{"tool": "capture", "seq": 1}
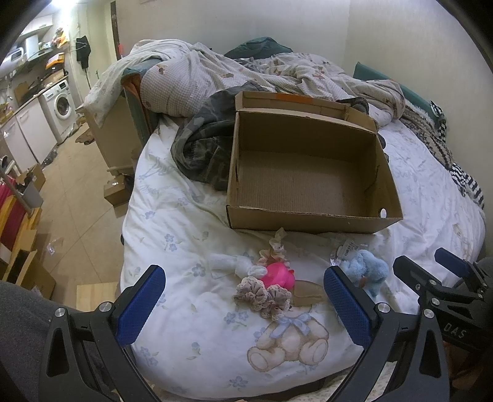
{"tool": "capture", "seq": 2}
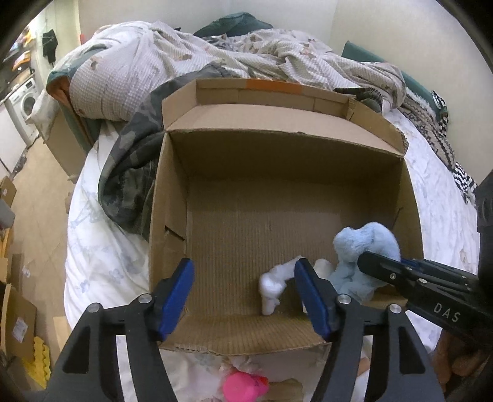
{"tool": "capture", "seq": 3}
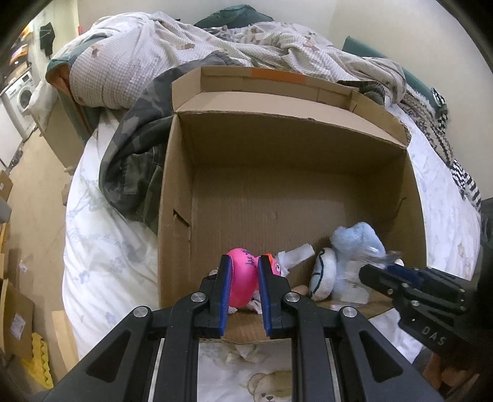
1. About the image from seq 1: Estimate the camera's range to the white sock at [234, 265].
The white sock at [234, 265] has a depth from the camera of 254 mm.
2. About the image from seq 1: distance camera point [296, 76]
The image puts point [296, 76] at a depth of 602 mm.
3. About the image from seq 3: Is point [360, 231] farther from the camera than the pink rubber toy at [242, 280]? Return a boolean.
True
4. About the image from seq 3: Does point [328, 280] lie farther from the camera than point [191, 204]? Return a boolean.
False
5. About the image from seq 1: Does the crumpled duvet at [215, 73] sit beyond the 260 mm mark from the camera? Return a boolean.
True
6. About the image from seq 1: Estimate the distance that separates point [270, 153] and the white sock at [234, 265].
Measured in 3D, the distance from point [270, 153] to the white sock at [234, 265] is 249 mm.
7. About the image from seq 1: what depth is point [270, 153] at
The distance from the camera to point [270, 153] is 392 mm.
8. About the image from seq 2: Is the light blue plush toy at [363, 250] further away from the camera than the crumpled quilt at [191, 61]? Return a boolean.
False
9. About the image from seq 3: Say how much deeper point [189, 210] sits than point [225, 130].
Relative to point [225, 130], point [189, 210] is further back by 46 mm.
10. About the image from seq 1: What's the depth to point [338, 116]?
Measured from the camera, point [338, 116] is 436 mm away.
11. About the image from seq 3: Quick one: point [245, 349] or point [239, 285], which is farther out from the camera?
Of point [239, 285] and point [245, 349], the camera is farther from point [245, 349].
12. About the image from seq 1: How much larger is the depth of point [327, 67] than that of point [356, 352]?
The front-to-back separation from point [356, 352] back to point [327, 67] is 856 mm.
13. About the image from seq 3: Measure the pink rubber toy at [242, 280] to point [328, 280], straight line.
From the pink rubber toy at [242, 280] to point [328, 280] it is 119 mm.
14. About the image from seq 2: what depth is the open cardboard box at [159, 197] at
The open cardboard box at [159, 197] is at a depth of 143 mm.
